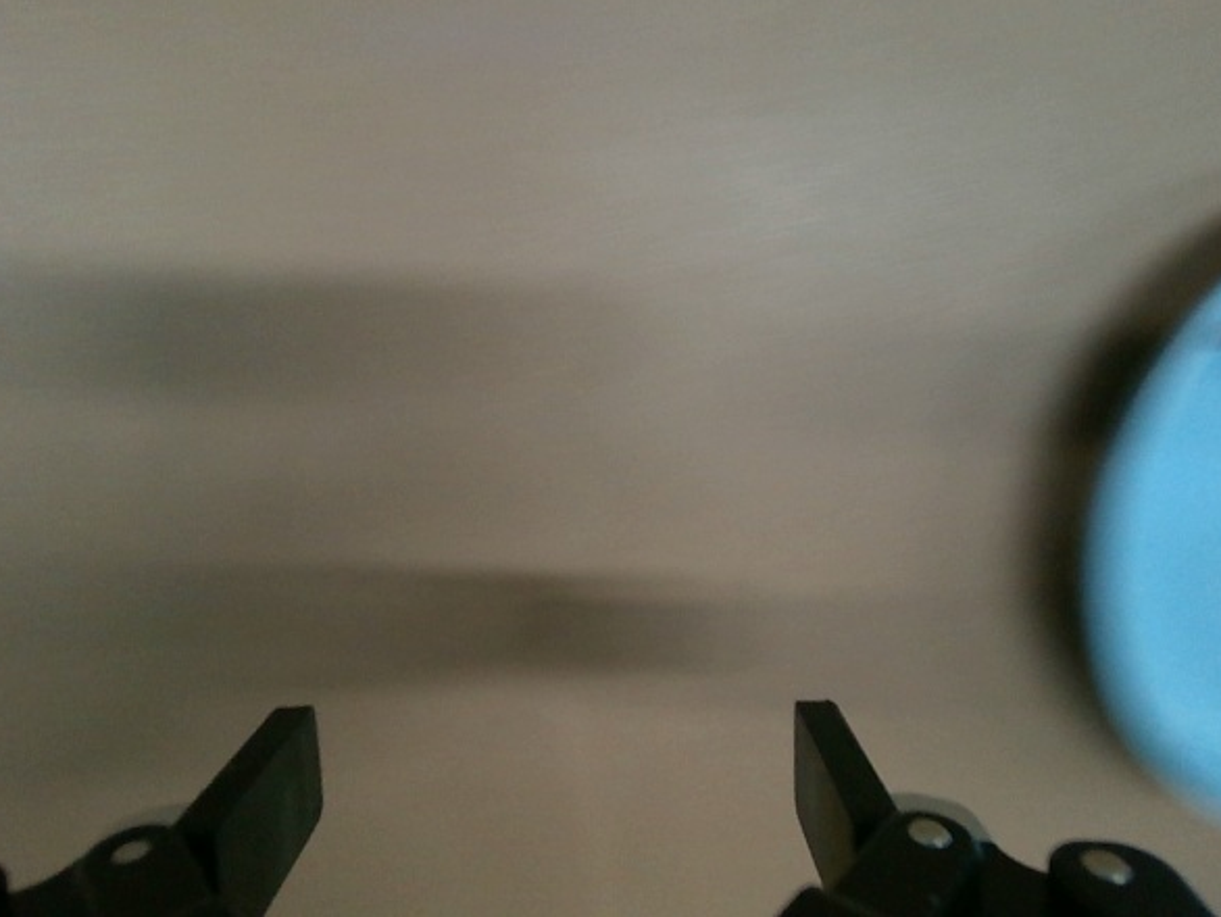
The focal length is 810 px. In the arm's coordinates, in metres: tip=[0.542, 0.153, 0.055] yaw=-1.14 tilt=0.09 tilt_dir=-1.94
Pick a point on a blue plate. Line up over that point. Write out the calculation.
Blue plate: at (1178, 574)
Spot straight below the gripper: (555, 597)
Gap right in the picture ≈ 0.176 m
Gap up in the picture ≈ 0.002 m
Picture right, in the arm's axes = (cos(yaw), sin(yaw)) = (cos(-1.14), sin(-1.14)) = (0.418, -0.909)
Picture up, in the arm's axes = (-sin(yaw), cos(yaw)) = (0.909, 0.418)
Move = gap right × picture right + gap up × picture up = 0.176 × (0.418, -0.909) + 0.002 × (0.909, 0.418) = (0.075, -0.159) m
New position = tip + move = (0.542, 0.153) + (0.075, -0.159) = (0.617, -0.006) m
Distance to move = √(0.075² + (-0.159)²) = 0.176 m
Lined up already (within 0.02 m)? 0.176 ≥ 0.02, so no
